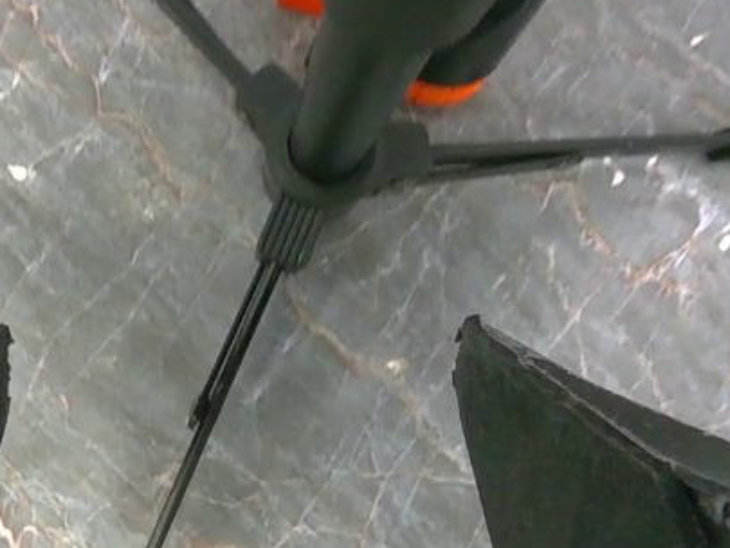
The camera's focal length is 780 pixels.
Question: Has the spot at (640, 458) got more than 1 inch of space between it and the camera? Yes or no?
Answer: Yes

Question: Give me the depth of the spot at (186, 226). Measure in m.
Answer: That's 0.191 metres.

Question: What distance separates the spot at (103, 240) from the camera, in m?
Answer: Looks like 0.187 metres.

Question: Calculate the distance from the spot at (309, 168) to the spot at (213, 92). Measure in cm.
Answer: Looks like 6.3 centimetres.

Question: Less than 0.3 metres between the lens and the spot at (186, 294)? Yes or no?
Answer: Yes

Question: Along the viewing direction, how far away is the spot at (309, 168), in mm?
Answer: I'd estimate 146 millimetres.

